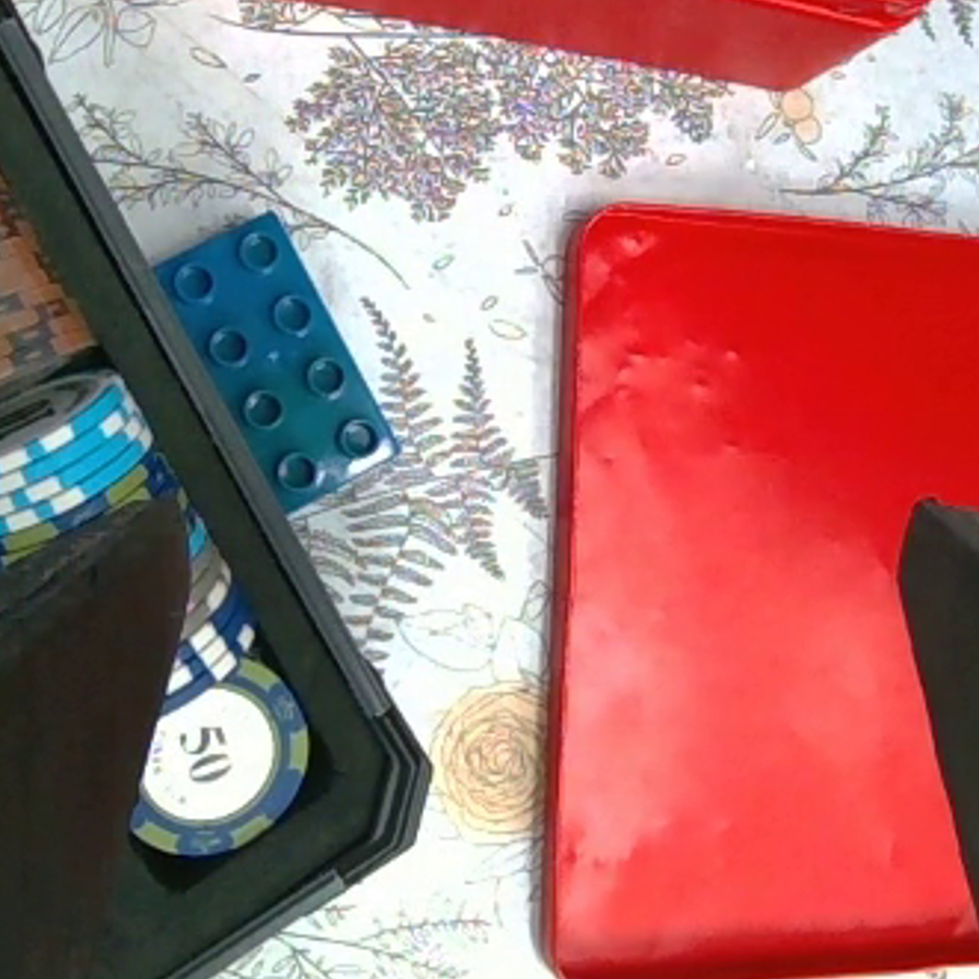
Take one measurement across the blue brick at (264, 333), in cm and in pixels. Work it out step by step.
Physical span ≈ 6.3 cm
Endpoints: (214, 237), (342, 484)
Span in pixels = sqrt((342 - 214)^2 + (484 - 237)^2) = 278 px
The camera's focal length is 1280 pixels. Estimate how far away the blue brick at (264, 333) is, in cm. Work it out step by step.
Depth = focal length * physical span / span in pixels = 1280 * 6.3 / 278 = 29.0 cm
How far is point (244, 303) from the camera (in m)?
0.288
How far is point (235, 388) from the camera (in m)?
0.286
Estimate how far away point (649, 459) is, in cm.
33.5
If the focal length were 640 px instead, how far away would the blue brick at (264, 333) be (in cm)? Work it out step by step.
Depth = focal length * physical span / span in pixels = 640 * 6.3 / 278 = 14.5 cm
